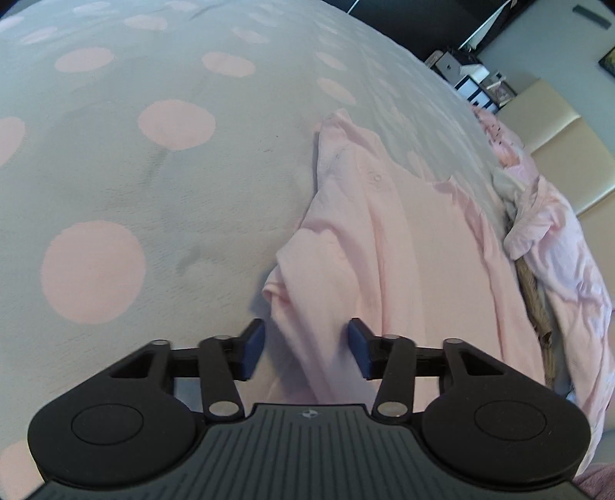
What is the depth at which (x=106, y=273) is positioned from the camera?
0.461 ft

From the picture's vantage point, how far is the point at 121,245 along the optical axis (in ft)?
0.499

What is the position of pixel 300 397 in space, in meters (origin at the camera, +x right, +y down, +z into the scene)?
(-0.005, 0.087, 0.166)

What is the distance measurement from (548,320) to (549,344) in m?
0.049

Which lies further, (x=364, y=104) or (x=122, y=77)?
(x=364, y=104)

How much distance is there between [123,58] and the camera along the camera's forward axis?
0.217 metres

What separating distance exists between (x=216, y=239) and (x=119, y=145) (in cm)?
11.3

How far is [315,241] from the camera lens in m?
0.176

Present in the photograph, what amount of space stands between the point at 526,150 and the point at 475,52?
1166mm

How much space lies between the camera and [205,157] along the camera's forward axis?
0.704 ft

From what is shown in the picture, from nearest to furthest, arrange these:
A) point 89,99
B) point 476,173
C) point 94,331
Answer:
point 94,331, point 89,99, point 476,173

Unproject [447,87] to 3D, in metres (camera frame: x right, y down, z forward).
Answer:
(0.638, -0.788, 1.060)

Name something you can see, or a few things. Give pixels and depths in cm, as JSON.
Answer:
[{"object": "bed", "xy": [162, 184], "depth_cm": 18.4}]

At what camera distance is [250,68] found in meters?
0.312

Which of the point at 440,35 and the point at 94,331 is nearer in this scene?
the point at 94,331

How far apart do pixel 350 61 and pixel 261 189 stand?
0.488 meters

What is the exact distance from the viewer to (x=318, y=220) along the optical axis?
7.50 inches

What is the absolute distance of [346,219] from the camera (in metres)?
0.194
